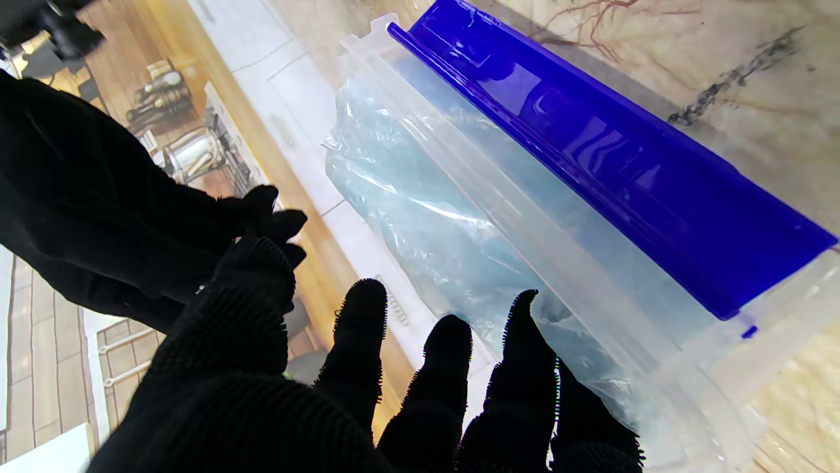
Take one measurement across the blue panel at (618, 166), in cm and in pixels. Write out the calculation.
Real span ≈ 14.4 cm
Endpoints: (414, 25), (781, 280)
Apparent span = √((781 - 414)² + (280 - 25)²) = 447 px
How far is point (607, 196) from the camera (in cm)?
9.8
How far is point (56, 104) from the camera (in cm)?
14.5
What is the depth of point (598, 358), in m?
0.092
